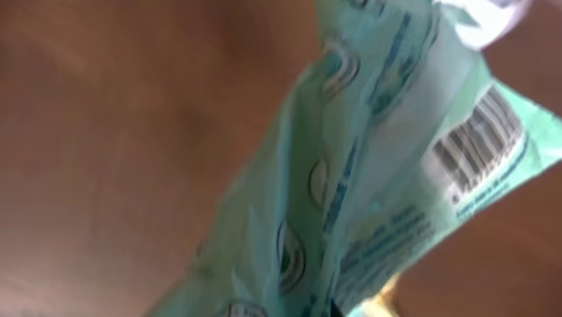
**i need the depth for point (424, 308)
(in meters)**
0.427 meters.

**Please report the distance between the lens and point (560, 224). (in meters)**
0.508 meters.

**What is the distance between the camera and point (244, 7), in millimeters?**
394 millimeters.

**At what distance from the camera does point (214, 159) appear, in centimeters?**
36.6 centimeters.

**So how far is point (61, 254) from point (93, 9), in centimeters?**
19.9 centimeters.

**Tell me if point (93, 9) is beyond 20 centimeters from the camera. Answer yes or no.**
Yes.

